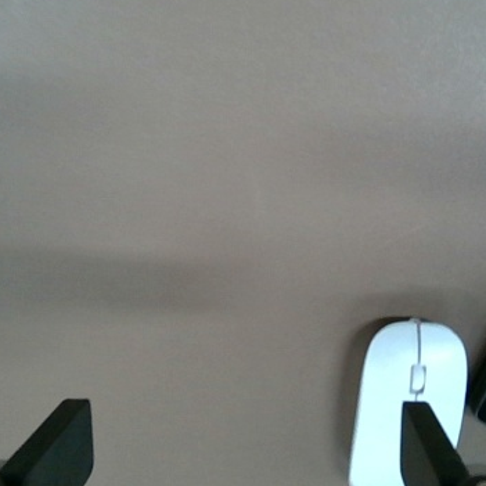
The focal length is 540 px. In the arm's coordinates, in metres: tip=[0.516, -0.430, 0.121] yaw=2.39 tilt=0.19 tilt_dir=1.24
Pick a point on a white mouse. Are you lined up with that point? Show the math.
White mouse: at (416, 360)
Going straight down, the gripper lands at: (241, 291)
Gap right in the image ≈ 0.087 m
Gap up in the image ≈ -0.033 m
Image right, in the arm's axes = (cos(yaw), sin(yaw)) = (cos(2.39), sin(2.39)) = (-0.731, 0.683)
Image up, in the arm's axes = (-sin(yaw), cos(yaw)) = (-0.683, -0.731)
Move = gap right × image right + gap up × image up = 0.087 × (-0.731, 0.683) + (-0.033) × (-0.683, -0.731) = (-0.041, 0.084) m
Target = tip + move = (0.516, -0.430) + (-0.041, 0.084) = (0.475, -0.346) m
Distance to move = √((-0.041)² + 0.084²) = 0.093 m
Lined up (within 0.02 m)? 0.093 ≥ 0.02, so no
